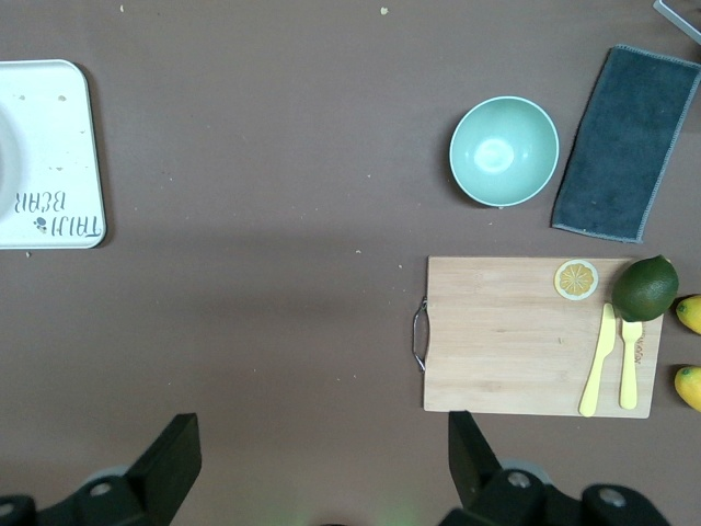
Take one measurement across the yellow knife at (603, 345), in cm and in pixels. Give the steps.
True span ≈ 16.4 cm
Edges: (587, 415), (613, 308)
Apparent span = √((613 - 587)² + (415 - 308)²) = 110 px
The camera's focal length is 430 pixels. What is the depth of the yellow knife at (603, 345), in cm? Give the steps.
Depth = focal length · true span / apparent span = 430 · 16.4 / 110 = 64.1 cm
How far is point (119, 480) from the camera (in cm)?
10.8
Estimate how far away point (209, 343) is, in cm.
65.6
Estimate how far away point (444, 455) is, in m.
0.66
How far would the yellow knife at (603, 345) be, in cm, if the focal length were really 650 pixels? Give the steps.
Depth = focal length · true span / apparent span = 650 · 16.4 / 110 = 96.9 cm
